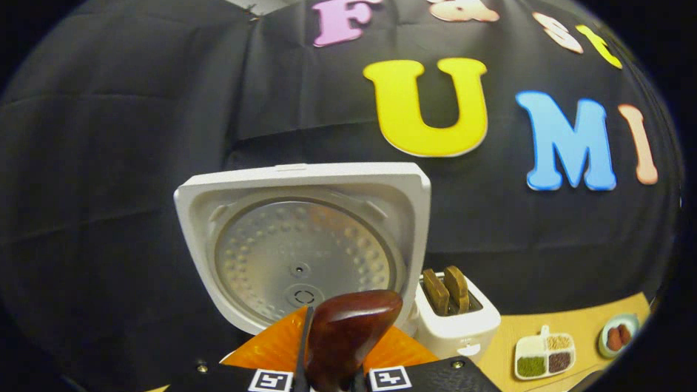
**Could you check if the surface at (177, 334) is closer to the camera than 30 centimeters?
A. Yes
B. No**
B.

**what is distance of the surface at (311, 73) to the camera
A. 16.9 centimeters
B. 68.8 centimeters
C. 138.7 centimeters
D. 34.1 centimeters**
B.

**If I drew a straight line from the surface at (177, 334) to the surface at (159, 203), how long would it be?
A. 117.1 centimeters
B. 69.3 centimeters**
B.

